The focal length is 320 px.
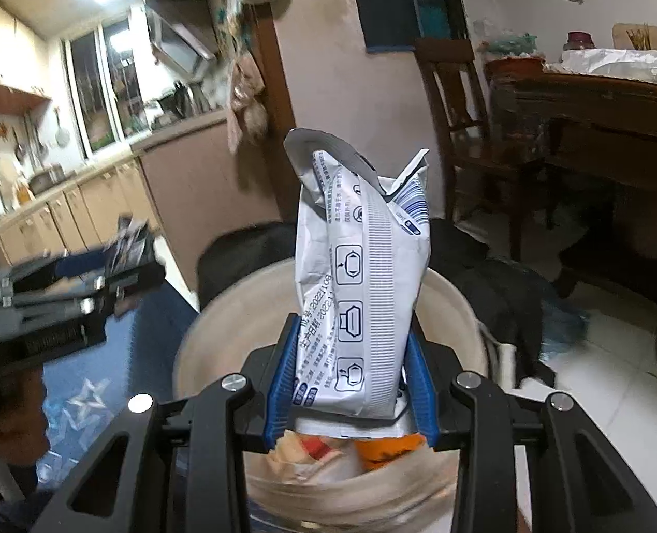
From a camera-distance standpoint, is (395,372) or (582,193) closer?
(395,372)

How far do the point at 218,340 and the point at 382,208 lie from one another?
0.793 ft

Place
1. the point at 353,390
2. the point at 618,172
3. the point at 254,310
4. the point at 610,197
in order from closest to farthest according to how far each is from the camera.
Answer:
the point at 353,390 < the point at 254,310 < the point at 618,172 < the point at 610,197

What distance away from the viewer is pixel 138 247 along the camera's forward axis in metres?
0.193

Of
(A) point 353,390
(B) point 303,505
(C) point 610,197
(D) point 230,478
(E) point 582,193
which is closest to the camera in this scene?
(D) point 230,478

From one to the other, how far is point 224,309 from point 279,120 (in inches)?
33.62

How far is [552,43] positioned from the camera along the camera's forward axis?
3.132 ft

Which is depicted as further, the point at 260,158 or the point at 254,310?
the point at 260,158

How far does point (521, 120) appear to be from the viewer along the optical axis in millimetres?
1186

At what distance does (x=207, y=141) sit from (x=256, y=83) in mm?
336

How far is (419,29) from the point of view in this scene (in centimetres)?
113.5

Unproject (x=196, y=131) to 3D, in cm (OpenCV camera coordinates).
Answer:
(-52.8, -51.9, 108.6)

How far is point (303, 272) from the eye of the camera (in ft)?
0.399

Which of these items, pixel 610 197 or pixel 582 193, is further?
pixel 582 193

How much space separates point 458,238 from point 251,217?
86.4 cm

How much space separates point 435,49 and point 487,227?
87.8 cm

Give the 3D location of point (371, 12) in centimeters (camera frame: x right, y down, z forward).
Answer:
(15.3, -100.7, 95.1)

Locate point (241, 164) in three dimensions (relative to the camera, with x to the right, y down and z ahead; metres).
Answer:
(-0.367, -0.419, 1.235)

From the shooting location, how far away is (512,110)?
1.510 feet

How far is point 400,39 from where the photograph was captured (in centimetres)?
106.0

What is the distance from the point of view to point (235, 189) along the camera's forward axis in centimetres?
126.6

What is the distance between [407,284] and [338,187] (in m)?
0.044

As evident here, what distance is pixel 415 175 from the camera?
0.419ft
